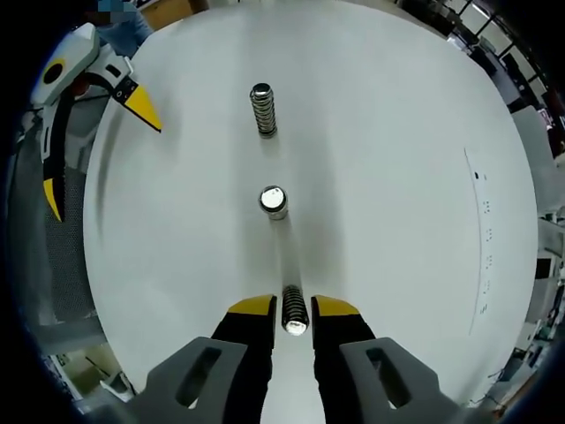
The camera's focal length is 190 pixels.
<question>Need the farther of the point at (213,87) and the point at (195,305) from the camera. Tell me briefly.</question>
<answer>I'd go with the point at (213,87).</answer>
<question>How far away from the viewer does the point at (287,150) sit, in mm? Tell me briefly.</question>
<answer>The point at (287,150) sits about 155 mm away.</answer>
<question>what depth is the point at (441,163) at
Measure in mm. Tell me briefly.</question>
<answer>It's 161 mm away.</answer>
